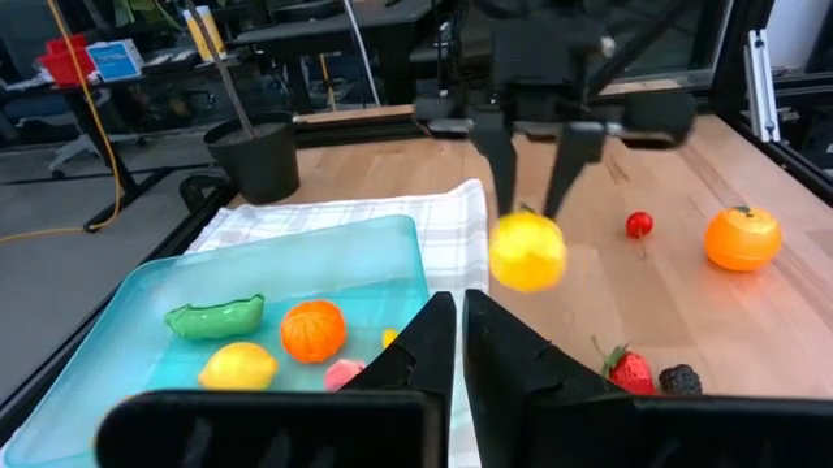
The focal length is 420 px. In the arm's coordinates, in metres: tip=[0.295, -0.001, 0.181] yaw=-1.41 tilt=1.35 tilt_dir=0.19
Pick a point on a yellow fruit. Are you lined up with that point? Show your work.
Yellow fruit: pixel (241, 368)
Where the gripper would land if lowered vertically: below the picture
Gap right in the picture ~ -0.159 m
Gap up in the picture ~ 0.121 m
Picture right, in the arm's axes = (cos(yaw), sin(yaw)) = (cos(-1.41), sin(-1.41)) = (0.160, -0.987)
Picture up, in the arm's axes = (-sin(yaw), cos(yaw)) = (0.987, 0.160)
Move = gap right * picture right + gap up * picture up = -0.159 * (0.160, -0.987) + 0.121 * (0.987, 0.160) = (0.094, 0.176) m
New position = tip + move = (0.295, -0.001) + (0.094, 0.176) = (0.389, 0.175) m
Length of the move = sqrt(0.094**2 + 0.176**2) = 0.200 m
Lined up (within 0.02 m)? 0.200 >= 0.02, so no
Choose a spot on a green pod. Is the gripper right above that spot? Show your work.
Green pod: pixel (224, 320)
Where the gripper would land if lowered vertically: below the picture
Gap right in the picture ~ -0.200 m
Gap up in the picture ~ 0.184 m
Picture right, in the arm's axes = (cos(yaw), sin(yaw)) = (cos(-1.41), sin(-1.41)) = (0.160, -0.987)
Picture up, in the arm's axes = (-sin(yaw), cos(yaw)) = (0.987, 0.160)
Move = gap right * picture right + gap up * picture up = -0.200 * (0.160, -0.987) + 0.184 * (0.987, 0.160) = (0.150, 0.227) m
New position = tip + move = (0.295, -0.001) + (0.150, 0.227) = (0.445, 0.226) m
Length of the move = sqrt(0.150**2 + 0.227**2) = 0.272 m
Lined up (within 0.02 m)? 0.272 >= 0.02, so no
